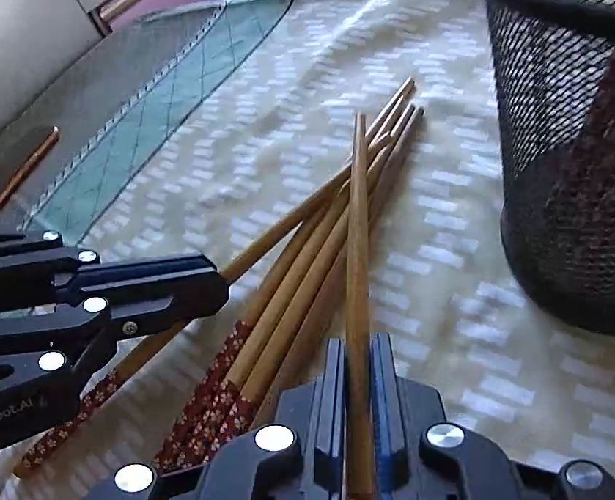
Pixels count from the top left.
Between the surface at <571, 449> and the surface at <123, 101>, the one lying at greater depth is the surface at <123, 101>.
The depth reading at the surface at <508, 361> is 118 millimetres.
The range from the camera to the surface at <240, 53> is 309 millimetres.
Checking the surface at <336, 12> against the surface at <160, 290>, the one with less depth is the surface at <160, 290>.
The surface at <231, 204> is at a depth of 206 millimetres.
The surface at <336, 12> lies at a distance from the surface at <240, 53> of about 76 millimetres.
